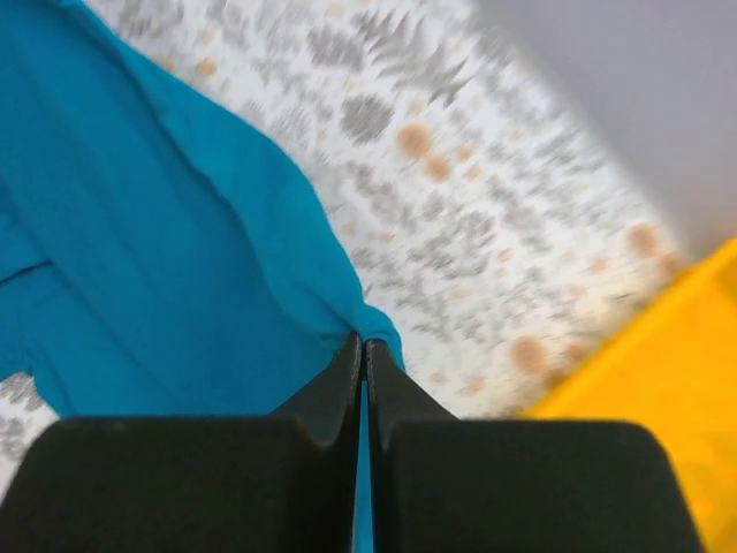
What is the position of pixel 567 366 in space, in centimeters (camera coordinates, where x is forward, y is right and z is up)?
(47.8, 21.0, -9.0)

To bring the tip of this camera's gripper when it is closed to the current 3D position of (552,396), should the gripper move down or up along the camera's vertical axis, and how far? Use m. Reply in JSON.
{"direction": "down", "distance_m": 0.094}

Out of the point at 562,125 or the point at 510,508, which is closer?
the point at 510,508

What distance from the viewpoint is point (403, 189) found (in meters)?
0.492

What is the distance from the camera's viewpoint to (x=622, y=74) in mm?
488

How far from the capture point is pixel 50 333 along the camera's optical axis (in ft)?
1.157

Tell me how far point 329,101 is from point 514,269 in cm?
27.3

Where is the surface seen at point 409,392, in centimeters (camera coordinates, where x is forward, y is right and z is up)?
(9.3, 0.8, -2.3)

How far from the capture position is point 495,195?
0.506 metres

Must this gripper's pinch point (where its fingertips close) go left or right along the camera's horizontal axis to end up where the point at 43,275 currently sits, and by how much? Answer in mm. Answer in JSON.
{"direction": "left", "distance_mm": 259}

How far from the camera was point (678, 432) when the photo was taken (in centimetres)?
47.9

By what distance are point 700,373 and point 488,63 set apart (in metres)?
0.429

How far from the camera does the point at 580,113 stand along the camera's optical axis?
0.546 metres

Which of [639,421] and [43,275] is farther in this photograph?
[639,421]

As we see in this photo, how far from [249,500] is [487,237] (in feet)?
1.601

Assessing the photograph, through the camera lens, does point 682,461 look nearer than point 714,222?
Yes

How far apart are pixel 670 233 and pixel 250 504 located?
24.51 inches

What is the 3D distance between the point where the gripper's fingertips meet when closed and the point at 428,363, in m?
0.321

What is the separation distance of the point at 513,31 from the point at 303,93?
277 mm

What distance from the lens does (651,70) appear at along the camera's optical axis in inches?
18.18

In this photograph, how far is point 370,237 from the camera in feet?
1.558

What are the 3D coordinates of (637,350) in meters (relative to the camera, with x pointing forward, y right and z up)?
(0.490, 0.293, -0.076)

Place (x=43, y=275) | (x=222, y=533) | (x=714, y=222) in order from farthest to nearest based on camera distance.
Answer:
(x=714, y=222)
(x=43, y=275)
(x=222, y=533)

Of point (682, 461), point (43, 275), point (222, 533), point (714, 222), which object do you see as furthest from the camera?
point (714, 222)

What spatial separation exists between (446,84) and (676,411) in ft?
1.459

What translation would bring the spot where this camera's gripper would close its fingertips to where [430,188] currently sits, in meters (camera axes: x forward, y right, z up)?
(0.347, 0.068, 0.121)

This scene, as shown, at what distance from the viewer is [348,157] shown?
1.606 ft
